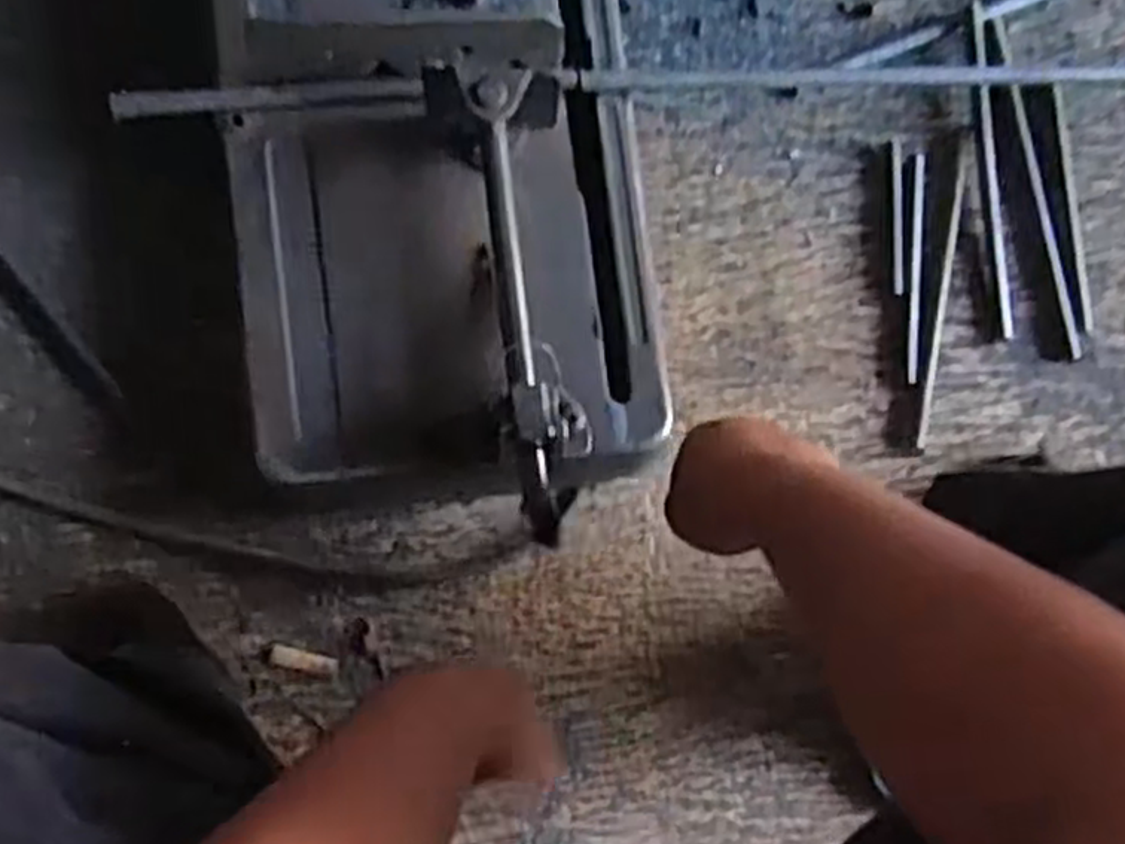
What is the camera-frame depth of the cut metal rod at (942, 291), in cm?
75.2
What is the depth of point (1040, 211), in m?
0.760
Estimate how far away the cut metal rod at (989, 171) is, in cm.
75.9
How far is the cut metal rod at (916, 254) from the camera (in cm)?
75.1
